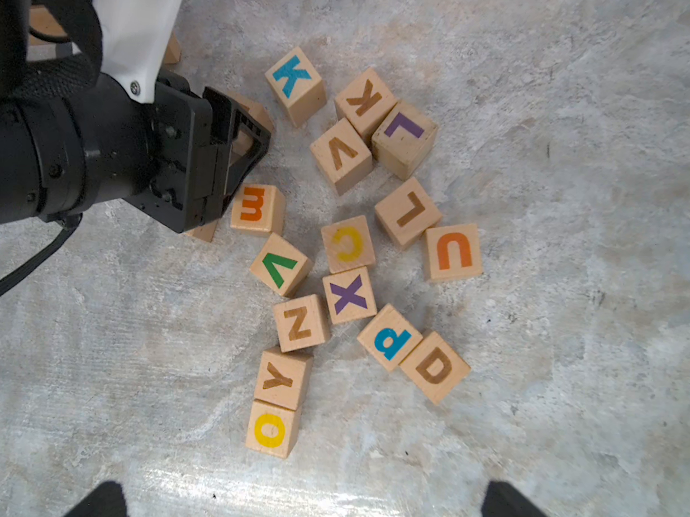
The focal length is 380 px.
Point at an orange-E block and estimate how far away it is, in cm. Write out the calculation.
Pixel: (257, 210)
Edges: (256, 231), (259, 184)
Size in the image = sqrt((259 - 256)**2 + (231 - 184)**2) = 47 px
Actual size ~ 3.0 cm
Depth = focal length * actual size / size in the image = 380 * 3.0 / 47 = 24.3 cm
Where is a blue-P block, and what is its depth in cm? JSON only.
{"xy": [391, 339], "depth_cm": 23.1}
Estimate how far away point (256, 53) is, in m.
0.290
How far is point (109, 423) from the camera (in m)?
0.296
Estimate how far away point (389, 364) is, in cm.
23.1
